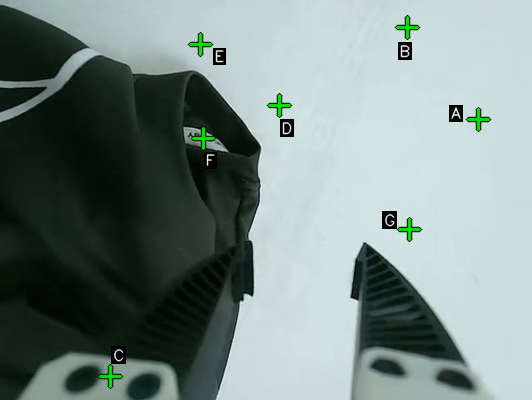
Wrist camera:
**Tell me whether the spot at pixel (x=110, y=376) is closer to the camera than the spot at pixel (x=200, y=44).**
yes

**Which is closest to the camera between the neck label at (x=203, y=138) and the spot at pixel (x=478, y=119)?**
The closer one is the neck label at (x=203, y=138).

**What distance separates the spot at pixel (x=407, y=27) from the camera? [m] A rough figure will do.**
The spot at pixel (x=407, y=27) sits about 0.21 m away.

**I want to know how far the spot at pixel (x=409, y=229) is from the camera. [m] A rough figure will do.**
Around 0.22 m.

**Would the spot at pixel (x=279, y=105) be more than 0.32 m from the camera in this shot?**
no

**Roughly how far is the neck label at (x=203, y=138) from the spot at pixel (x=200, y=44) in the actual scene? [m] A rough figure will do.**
Roughly 0.05 m in a straight line.

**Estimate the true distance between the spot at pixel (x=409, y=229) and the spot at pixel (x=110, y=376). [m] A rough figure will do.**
Straight line: 0.18 m.

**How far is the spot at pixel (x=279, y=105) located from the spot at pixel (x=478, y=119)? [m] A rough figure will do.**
They're about 0.13 m apart.

